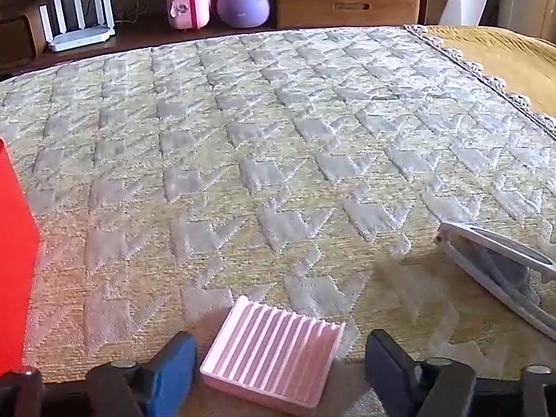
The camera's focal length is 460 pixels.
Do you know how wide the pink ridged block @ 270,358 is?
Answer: 4.1 centimetres
